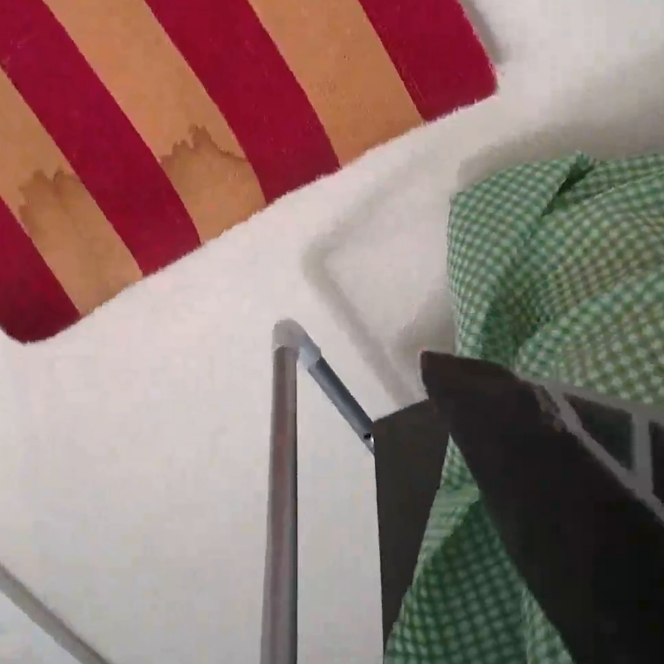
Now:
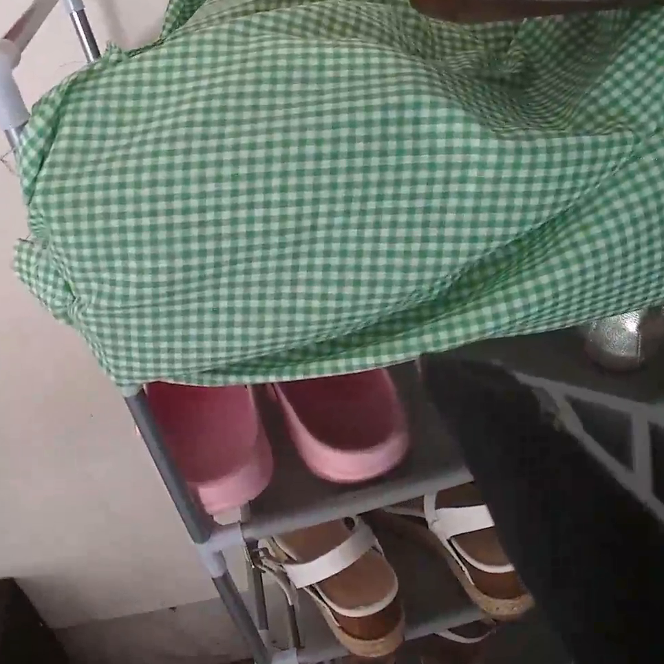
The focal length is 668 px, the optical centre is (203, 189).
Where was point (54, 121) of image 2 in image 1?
out of view
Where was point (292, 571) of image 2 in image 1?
out of view
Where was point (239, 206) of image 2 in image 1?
out of view
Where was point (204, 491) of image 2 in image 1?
out of view
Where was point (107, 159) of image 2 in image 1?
out of view
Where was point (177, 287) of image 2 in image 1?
out of view
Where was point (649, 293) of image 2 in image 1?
out of view
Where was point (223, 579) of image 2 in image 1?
out of view
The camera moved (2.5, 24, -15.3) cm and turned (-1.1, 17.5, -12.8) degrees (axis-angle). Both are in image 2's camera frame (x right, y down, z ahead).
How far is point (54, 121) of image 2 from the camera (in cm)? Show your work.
In image 1: out of view, so can't triangulate
Depth by eye ≈ 30.2 cm
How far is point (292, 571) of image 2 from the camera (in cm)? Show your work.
In image 1: out of view, so can't triangulate
Depth by eye ≈ 47.8 cm
